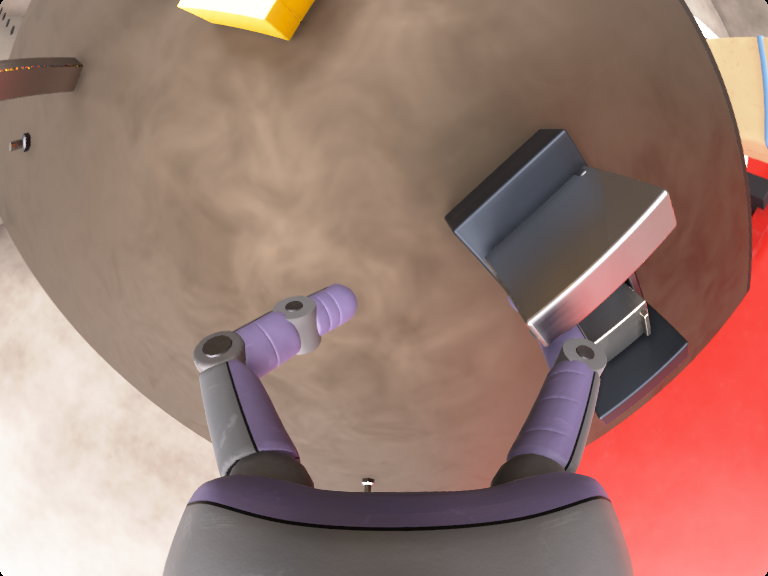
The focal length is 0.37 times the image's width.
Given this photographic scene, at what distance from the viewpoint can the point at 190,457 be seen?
0.62m

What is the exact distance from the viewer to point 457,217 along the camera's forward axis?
0.14 metres

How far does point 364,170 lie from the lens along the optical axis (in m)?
0.15

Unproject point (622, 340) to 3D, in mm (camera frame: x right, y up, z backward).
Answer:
(146, -32, -132)

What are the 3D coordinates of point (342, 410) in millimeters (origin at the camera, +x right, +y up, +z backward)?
(-38, -111, -243)

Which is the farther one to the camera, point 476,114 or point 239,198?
point 239,198

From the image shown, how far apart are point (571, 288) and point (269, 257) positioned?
164mm

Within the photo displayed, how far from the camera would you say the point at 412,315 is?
0.19 m

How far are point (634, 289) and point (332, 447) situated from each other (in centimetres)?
31.2

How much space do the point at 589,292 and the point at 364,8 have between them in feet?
0.56

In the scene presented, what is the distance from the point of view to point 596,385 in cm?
6.6

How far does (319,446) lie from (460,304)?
0.736ft

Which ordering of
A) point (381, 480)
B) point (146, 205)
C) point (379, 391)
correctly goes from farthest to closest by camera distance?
point (381, 480), point (379, 391), point (146, 205)

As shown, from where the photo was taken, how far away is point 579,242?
8.8 centimetres

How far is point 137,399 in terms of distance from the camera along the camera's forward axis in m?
0.60

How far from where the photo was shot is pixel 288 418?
25.5 centimetres

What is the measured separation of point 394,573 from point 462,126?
16.8 cm

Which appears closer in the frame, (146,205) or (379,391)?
(146,205)

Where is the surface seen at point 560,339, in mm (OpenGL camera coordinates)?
(63, -18, -88)

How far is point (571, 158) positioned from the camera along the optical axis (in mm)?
111

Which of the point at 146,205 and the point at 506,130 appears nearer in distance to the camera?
the point at 506,130

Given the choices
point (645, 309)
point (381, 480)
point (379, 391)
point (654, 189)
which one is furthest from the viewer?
point (381, 480)

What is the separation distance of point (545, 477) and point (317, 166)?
0.16 meters
